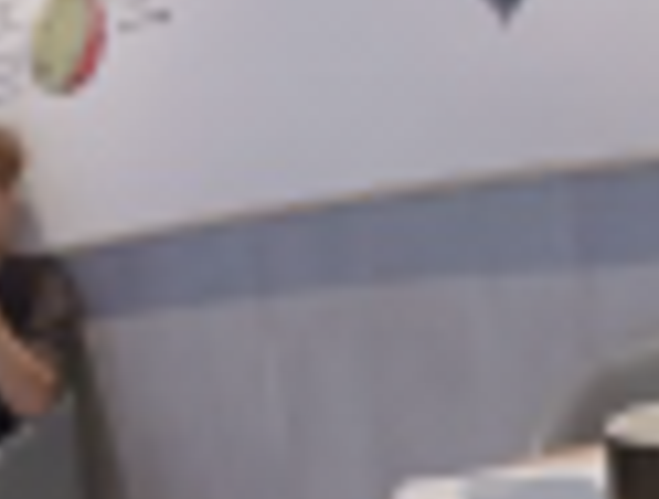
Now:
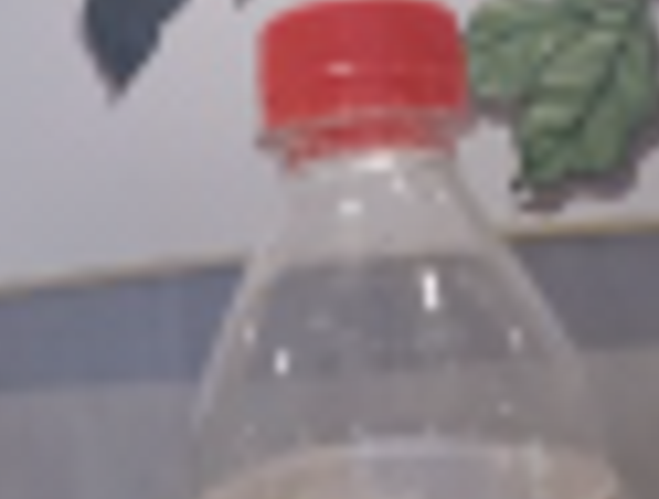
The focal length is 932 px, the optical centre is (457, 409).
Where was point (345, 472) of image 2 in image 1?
out of view
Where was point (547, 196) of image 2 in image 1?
out of view
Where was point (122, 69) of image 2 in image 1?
out of view
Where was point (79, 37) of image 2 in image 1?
out of view
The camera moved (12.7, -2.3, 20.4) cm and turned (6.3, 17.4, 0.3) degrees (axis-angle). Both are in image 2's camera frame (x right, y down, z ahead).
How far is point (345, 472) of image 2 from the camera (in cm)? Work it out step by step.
Same point in image 1: out of view, so can't triangulate
Estimated depth ≈ 10.8 cm
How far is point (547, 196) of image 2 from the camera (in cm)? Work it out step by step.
Same point in image 1: out of view, so can't triangulate
Estimated depth ≈ 125.4 cm
